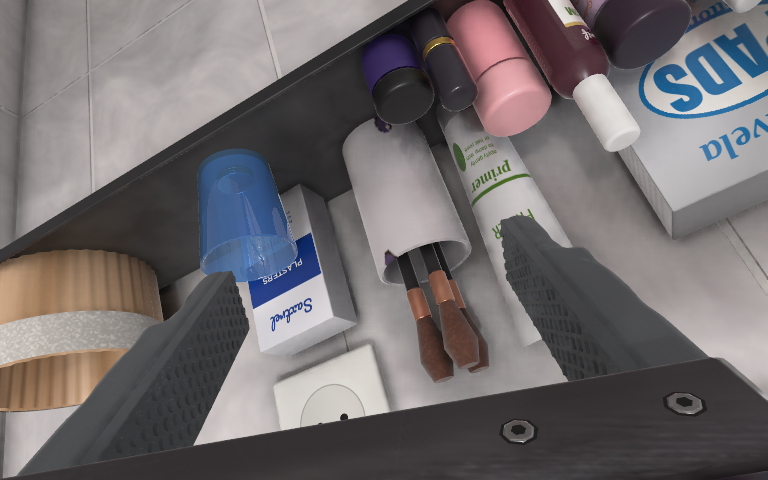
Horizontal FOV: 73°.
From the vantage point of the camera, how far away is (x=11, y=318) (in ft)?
1.14

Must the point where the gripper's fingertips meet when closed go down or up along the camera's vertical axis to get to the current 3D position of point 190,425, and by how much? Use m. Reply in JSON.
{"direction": "down", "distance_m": 0.034}

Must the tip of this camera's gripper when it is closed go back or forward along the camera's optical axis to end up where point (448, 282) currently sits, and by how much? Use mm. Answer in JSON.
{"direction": "forward", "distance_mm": 124}

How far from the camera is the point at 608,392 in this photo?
0.226 ft

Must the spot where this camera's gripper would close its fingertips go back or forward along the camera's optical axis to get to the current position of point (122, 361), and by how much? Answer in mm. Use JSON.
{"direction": "back", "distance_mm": 55}

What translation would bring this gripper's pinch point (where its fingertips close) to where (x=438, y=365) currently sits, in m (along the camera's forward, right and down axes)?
(0.113, 0.036, 0.060)

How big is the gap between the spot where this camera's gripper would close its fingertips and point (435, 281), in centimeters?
12.6

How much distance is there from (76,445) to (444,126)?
0.29 metres

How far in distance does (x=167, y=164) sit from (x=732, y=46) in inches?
13.05

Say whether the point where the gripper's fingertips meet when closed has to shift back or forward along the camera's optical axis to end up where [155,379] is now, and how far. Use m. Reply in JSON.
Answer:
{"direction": "back", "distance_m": 0.065}

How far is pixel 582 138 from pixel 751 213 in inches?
4.24

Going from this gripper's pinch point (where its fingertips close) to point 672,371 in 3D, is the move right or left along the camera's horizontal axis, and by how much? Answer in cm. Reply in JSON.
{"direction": "right", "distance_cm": 4.4}

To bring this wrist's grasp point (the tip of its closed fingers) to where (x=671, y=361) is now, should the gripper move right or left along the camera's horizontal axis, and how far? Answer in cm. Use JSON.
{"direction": "right", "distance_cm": 5.4}

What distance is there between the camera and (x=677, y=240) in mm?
306

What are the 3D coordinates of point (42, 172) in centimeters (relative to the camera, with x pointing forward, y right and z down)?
(61.1, -40.4, -8.0)

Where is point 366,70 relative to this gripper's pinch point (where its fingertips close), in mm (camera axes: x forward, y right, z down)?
(107, -5, -108)

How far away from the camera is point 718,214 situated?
11.17 inches

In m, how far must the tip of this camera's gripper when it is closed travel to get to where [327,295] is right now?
0.17

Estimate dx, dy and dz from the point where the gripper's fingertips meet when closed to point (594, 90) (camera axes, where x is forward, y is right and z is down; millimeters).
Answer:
(55, 102, -82)

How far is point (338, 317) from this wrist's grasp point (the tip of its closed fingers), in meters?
0.17
